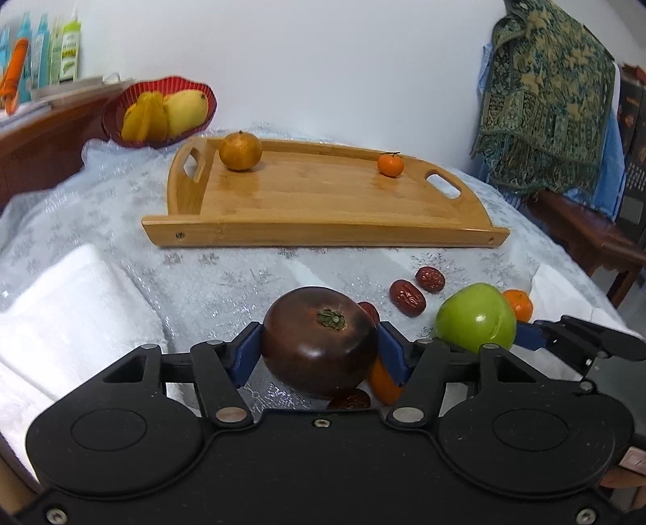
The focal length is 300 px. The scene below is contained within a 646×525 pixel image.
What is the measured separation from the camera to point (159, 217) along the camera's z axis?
0.21 meters

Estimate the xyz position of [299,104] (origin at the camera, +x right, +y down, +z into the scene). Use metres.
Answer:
(-0.053, -0.365, 0.671)

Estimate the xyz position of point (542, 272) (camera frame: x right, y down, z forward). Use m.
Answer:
(0.269, 0.023, 0.294)

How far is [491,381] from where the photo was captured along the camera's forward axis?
0.07 metres

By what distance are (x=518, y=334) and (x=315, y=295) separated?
0.15m

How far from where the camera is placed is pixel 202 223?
214 mm

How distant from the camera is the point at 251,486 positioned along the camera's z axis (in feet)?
0.13

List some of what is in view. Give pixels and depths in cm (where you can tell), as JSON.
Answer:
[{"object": "small tangerine", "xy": [390, 164], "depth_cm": 41.3}, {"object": "brownish orange", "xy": [240, 151], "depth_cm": 32.4}, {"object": "wooden tray", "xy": [323, 198], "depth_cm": 32.0}, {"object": "patterned cloth", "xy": [544, 101], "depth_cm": 59.1}, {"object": "red bowl", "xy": [120, 117]}, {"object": "dark brown tomato", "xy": [318, 339], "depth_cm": 12.9}]

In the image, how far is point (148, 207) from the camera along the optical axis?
26.7 centimetres

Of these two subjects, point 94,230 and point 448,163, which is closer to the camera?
point 94,230

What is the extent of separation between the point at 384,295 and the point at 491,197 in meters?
0.46

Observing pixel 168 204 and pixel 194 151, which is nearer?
pixel 168 204

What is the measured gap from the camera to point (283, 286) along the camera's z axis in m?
0.22

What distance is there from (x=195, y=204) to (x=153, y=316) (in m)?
0.13

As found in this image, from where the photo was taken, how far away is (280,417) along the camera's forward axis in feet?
0.20

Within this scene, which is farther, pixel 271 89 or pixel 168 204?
pixel 271 89

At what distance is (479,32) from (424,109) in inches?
12.01

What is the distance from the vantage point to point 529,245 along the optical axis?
364mm
